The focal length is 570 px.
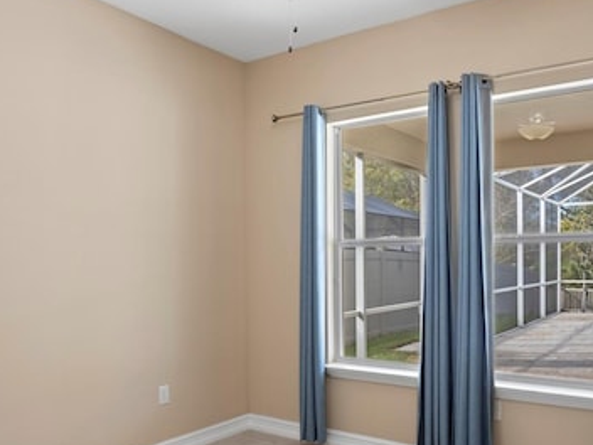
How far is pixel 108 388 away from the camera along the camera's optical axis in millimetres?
3524

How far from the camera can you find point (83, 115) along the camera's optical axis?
3.50 metres

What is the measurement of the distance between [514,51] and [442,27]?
52cm

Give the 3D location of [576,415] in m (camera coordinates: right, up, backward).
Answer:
(1.55, -1.06, -2.95)

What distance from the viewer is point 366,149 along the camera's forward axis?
4177 mm

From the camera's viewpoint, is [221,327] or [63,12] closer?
[63,12]

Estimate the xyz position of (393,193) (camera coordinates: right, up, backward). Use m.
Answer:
(0.69, 0.21, -4.00)

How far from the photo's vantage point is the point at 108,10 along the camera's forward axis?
12.0ft

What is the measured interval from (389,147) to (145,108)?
1678 millimetres

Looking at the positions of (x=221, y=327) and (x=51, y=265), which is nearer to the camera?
(x=51, y=265)

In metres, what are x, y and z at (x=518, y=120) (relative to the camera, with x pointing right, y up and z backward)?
(1.36, 0.62, -3.41)

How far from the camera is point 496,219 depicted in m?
3.40

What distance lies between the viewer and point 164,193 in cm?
396

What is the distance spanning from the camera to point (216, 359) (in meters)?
4.24

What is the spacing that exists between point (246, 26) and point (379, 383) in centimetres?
257

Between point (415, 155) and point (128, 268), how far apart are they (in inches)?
79.4

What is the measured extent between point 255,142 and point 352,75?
978mm

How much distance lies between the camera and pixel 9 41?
125 inches

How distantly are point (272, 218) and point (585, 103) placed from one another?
2.30m

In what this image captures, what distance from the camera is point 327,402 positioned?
3980mm

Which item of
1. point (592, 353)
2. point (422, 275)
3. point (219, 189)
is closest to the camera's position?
point (592, 353)

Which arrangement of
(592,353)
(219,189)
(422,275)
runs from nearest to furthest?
1. (592,353)
2. (422,275)
3. (219,189)

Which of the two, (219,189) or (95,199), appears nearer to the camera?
(95,199)
